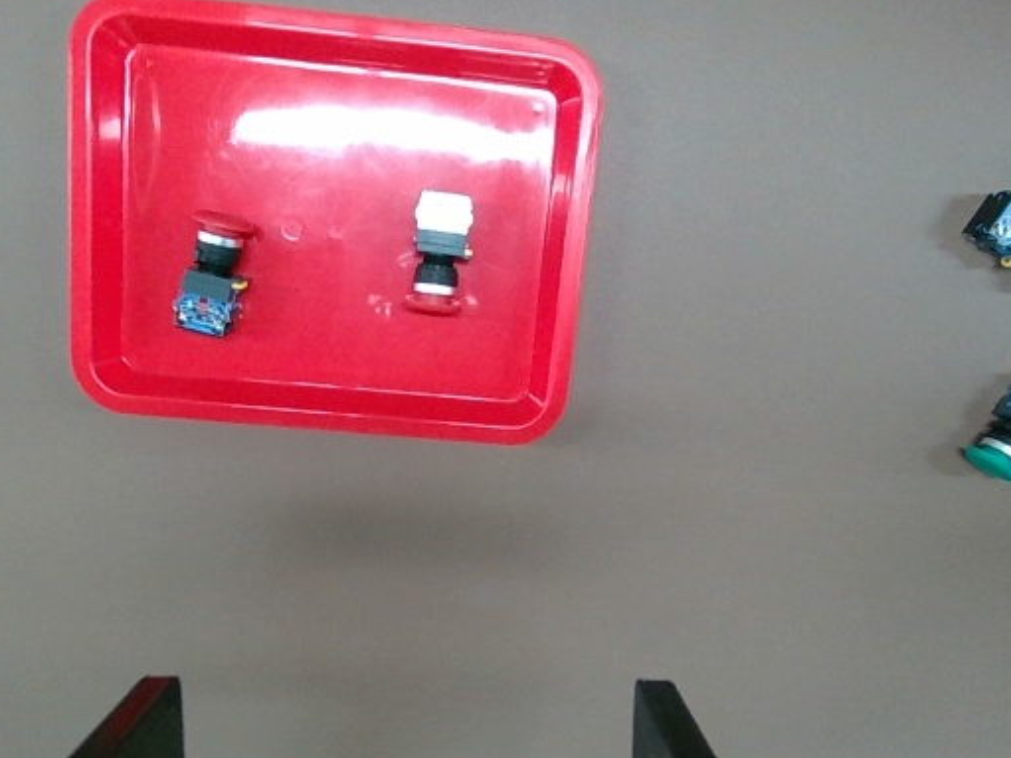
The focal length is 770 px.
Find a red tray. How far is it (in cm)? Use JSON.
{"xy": [297, 121], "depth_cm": 50.5}
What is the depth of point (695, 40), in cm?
50.8
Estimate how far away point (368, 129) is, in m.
0.51
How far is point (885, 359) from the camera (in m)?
0.56
